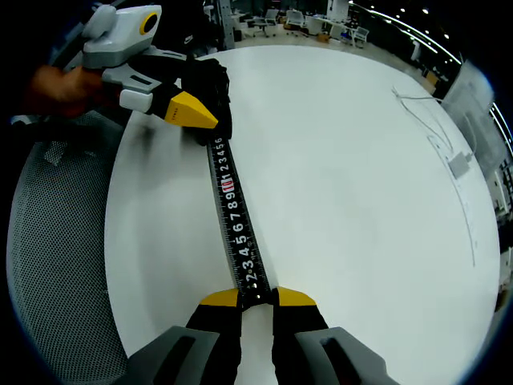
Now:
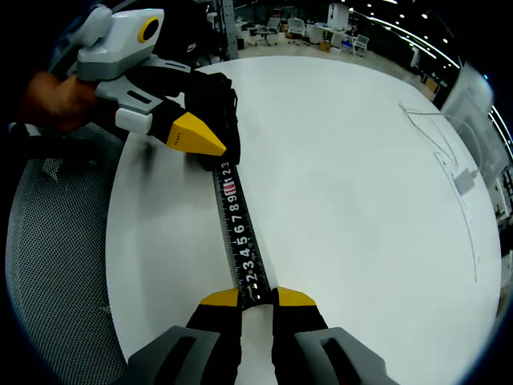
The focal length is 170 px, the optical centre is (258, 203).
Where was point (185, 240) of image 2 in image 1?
[178, 209]
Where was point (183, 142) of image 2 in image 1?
[179, 116]
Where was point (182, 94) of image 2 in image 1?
[179, 79]
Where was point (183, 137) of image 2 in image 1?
[179, 112]
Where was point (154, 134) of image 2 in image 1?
[154, 111]
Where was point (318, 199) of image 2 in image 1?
[307, 171]
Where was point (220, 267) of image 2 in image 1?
[210, 233]
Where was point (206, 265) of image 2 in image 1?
[196, 232]
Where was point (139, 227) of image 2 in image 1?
[136, 200]
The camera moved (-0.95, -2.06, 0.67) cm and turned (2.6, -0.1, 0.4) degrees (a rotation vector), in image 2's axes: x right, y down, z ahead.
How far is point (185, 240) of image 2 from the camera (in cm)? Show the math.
Same point in image 1: (178, 209)
Lens distortion: too large to triangulate
Depth by eye ≈ 14.2 cm
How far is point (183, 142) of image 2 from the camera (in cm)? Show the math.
Same point in image 1: (179, 116)
Lens distortion: too large to triangulate
Depth by eye ≈ 12.8 cm
